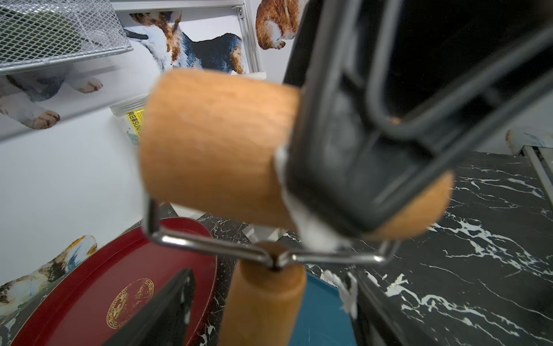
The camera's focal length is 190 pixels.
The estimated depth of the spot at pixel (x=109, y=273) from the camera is thirty-seven centimetres.
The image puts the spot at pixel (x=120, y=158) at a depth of forty-seven centimetres.
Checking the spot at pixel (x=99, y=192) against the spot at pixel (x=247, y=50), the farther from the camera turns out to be the spot at pixel (x=247, y=50).
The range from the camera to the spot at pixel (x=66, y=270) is forty-two centimetres.
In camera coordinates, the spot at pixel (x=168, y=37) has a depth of fifty-one centimetres.
